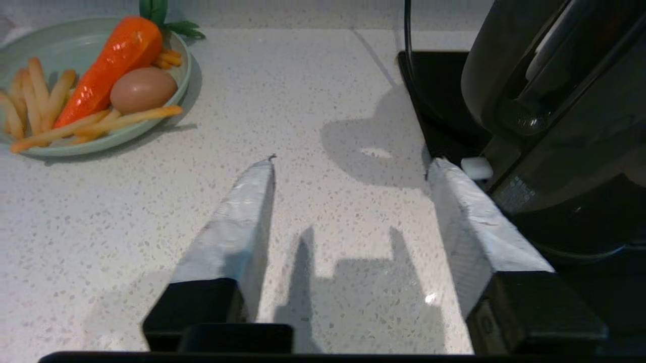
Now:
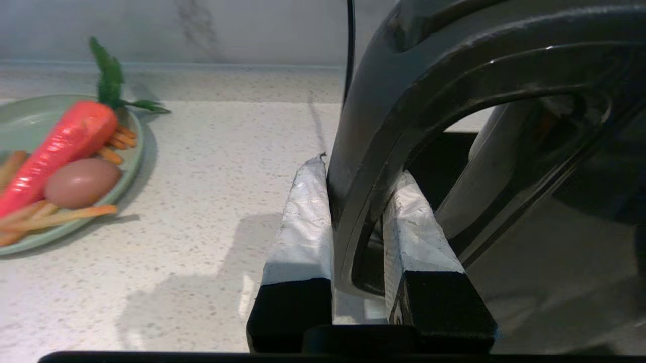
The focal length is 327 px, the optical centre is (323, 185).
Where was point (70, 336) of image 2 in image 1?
[156, 220]
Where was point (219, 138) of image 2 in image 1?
[258, 59]
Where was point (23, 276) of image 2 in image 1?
[100, 175]
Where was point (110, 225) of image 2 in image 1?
[170, 132]
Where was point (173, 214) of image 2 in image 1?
[228, 122]
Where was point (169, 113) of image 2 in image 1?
[205, 39]
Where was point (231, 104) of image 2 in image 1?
[263, 30]
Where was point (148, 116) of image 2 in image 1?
[185, 42]
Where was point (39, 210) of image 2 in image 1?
[105, 116]
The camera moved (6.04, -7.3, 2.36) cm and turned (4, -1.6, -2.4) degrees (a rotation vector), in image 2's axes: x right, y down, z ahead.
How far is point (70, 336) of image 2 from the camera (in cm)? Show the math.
In image 1: (156, 220)
Lens distortion: small
Without the rotation = (156, 220) rotated by (-4, 1.6, 2.4) degrees = (164, 236)
Parallax in y = 236 - 336 = -100 px
Pixels from centre = 236 - 185 = 51 px
Depth = (focal length * move down - pixels from centre * move ahead) / parallax = (327 * (-7.3) - 51 * 2.36) / (-100) = (-2387.1 - 120.36) / (-100) = -2507.46 / (-100) = 25.1 cm
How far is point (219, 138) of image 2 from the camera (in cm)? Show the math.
In image 1: (258, 59)
Lens distortion: small
Without the rotation = (258, 59) rotated by (-4, 1.6, 2.4) degrees = (274, 83)
Parallax in x = 274 - 219 = 55 px
Pixels from centre = 274 - 323 = -49 px
Depth = (focal length * move right - pixels from centre * move ahead) / parallax = (327 * 6.04 - (-49) * 2.36) / 55 = (1975.08 - (-115.64)) / 55 = 2090.72 / 55 = 38.0 cm
